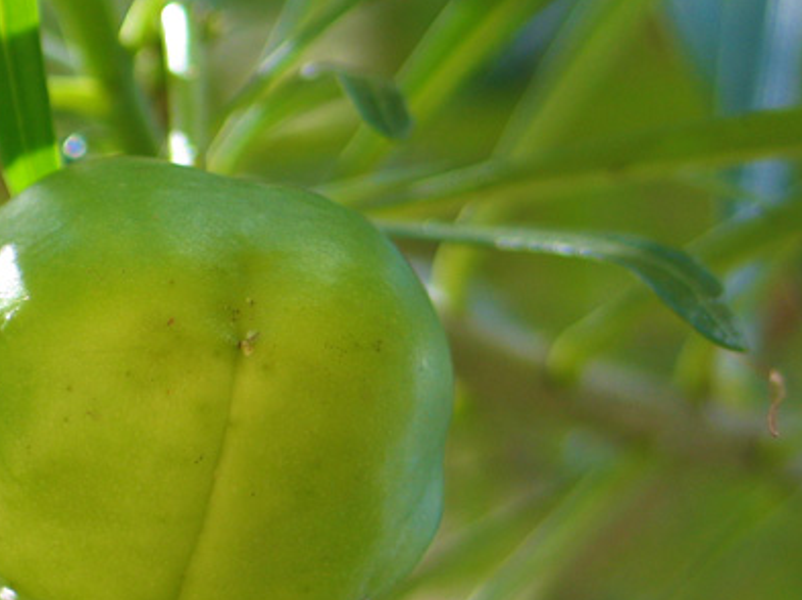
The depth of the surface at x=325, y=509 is 152 millimeters.
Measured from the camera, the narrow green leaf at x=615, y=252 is 164 millimeters away.
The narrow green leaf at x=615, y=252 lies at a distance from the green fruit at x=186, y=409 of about 38 millimeters.
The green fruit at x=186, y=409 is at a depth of 148 millimeters.
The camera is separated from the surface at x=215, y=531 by 151 millimeters.
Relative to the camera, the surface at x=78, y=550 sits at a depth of 150 millimeters.
